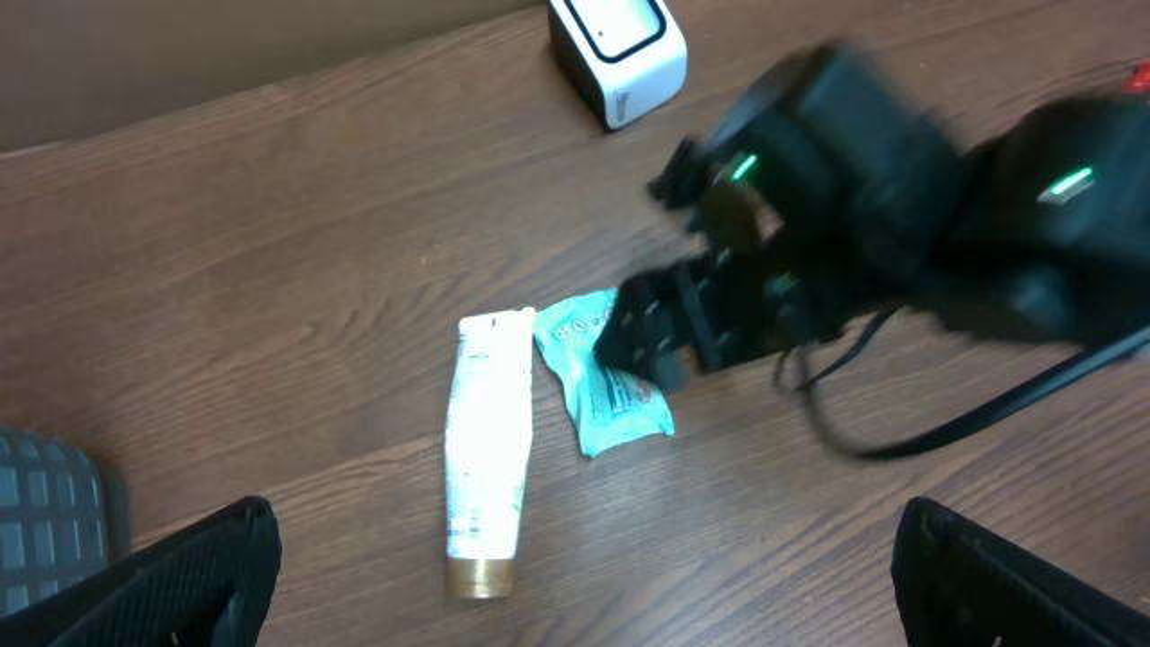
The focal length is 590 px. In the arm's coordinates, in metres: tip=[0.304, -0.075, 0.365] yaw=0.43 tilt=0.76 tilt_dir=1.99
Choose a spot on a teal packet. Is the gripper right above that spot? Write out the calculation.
Teal packet: pixel (617, 405)
Where the gripper would land: (567, 513)
Gap right in the picture ≈ 0.038 m
Gap up in the picture ≈ 0.082 m
Picture right, in the arm's axes = (cos(yaw), sin(yaw)) = (cos(0.43), sin(0.43)) = (0.909, 0.417)
Picture up, in the arm's axes = (-sin(yaw), cos(yaw)) = (-0.417, 0.909)
Move = gap right · picture right + gap up · picture up = 0.038 · (0.909, 0.417) + 0.082 · (-0.417, 0.909) = (0.000, 0.090) m
Goal = tip + move = (0.304, -0.075) + (0.000, 0.090) = (0.304, 0.015) m
Length of the move = √(0.000² + 0.090²) = 0.090 m
Lined up (within 0.02 m)? 0.090 ≥ 0.02, so no
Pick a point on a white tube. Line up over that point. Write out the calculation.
White tube: pixel (489, 407)
Where the gripper would land: (567, 513)
Gap right in the picture ≈ -0.061 m
Gap up in the picture ≈ 0.078 m
Picture right, in the arm's axes = (cos(yaw), sin(yaw)) = (cos(0.43), sin(0.43)) = (0.909, 0.417)
Picture up, in the arm's axes = (-sin(yaw), cos(yaw)) = (-0.417, 0.909)
Move = gap right · picture right + gap up · picture up = -0.061 · (0.909, 0.417) + 0.078 · (-0.417, 0.909) = (-0.088, 0.045) m
Goal = tip + move = (0.304, -0.075) + (-0.088, 0.045) = (0.216, -0.030) m
Length of the move = √((-0.088)² + 0.045²) = 0.099 m
Lined up already (within 0.02 m)? 0.099 ≥ 0.02, so no
